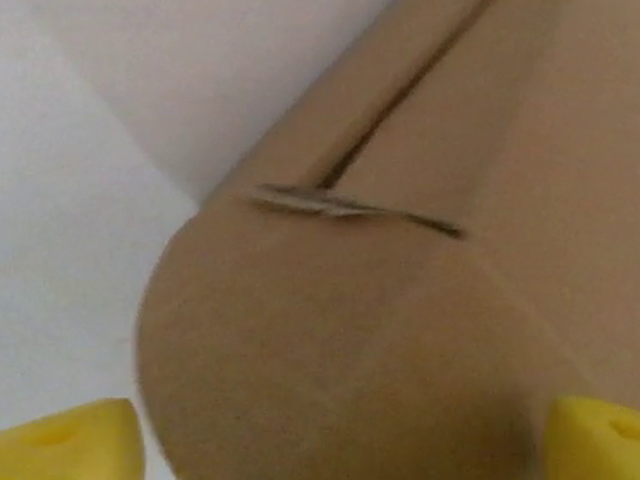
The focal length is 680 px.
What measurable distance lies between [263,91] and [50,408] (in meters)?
0.108

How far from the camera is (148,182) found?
19.1cm

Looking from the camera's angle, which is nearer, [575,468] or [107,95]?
[575,468]

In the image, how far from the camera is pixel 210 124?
0.637ft

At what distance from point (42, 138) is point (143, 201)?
3.2 centimetres

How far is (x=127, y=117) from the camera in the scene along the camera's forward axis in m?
0.186

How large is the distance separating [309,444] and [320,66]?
140 millimetres

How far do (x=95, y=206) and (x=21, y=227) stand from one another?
0.020 metres

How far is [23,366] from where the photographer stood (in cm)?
18.8

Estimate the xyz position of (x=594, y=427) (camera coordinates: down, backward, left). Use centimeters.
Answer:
(2.2, -8.1, -3.2)

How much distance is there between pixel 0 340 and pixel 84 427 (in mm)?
116

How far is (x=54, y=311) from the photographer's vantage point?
0.188 m

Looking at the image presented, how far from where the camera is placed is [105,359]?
0.195m

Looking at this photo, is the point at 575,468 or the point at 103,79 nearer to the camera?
the point at 575,468

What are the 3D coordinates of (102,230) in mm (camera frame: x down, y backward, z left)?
(-3, -189, 61)

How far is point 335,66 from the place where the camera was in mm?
198

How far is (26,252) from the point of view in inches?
7.21

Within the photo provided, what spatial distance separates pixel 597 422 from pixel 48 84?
156 millimetres

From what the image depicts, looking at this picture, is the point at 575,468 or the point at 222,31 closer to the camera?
the point at 575,468

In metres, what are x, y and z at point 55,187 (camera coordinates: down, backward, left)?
(-0.014, -0.183, 0.072)

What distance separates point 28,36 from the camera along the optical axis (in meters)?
0.174
